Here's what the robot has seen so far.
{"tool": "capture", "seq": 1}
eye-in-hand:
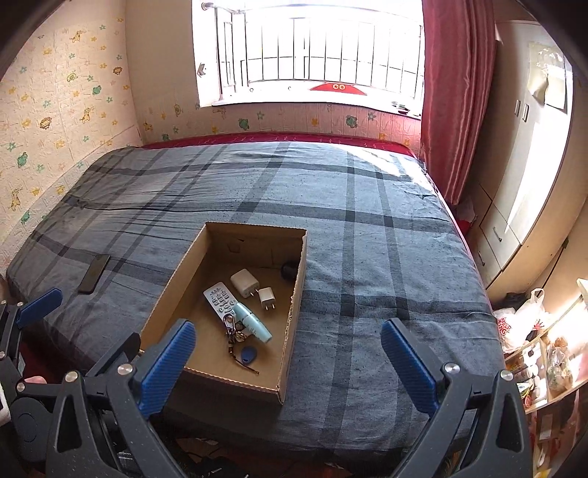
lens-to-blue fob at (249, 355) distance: 0.357 m
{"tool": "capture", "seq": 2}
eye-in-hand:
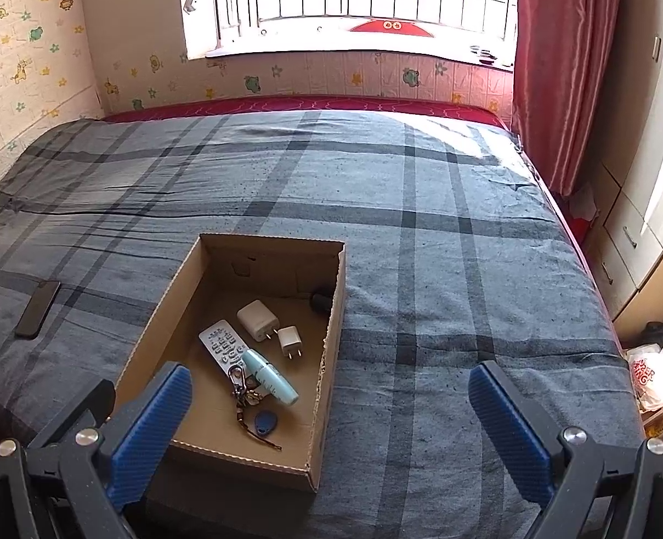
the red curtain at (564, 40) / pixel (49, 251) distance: 1.762 m
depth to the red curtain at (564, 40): 0.801 m
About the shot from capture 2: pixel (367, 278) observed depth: 0.544 m
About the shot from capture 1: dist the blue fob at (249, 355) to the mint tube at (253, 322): 0.060 m
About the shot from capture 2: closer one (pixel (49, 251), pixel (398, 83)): pixel (49, 251)
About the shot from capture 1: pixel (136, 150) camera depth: 1.085 m
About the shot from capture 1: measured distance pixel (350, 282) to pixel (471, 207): 1.264 m
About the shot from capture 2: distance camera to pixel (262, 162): 0.832 m
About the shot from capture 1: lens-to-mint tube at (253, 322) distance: 0.367 m
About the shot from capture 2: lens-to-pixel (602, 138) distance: 1.022 m
